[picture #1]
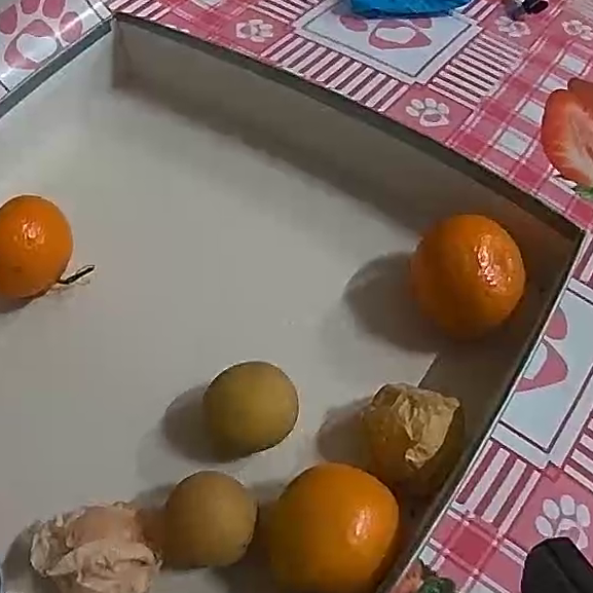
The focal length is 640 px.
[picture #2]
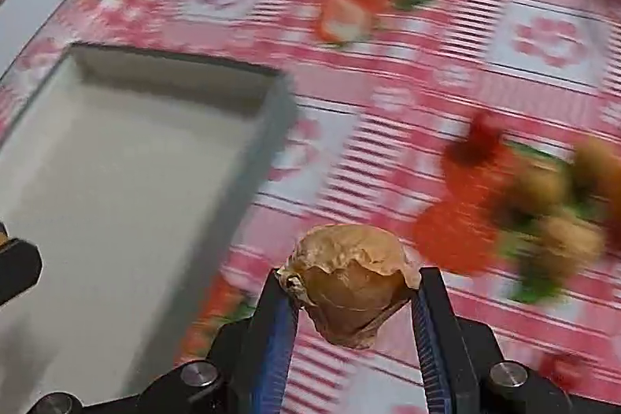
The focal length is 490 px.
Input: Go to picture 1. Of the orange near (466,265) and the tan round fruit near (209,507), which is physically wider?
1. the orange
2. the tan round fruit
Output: 1
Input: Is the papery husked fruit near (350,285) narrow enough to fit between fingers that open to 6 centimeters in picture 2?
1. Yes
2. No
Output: 1
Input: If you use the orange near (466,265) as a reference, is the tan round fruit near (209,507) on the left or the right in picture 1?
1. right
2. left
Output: 2
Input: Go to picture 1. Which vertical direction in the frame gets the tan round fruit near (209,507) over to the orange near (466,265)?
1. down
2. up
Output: 2
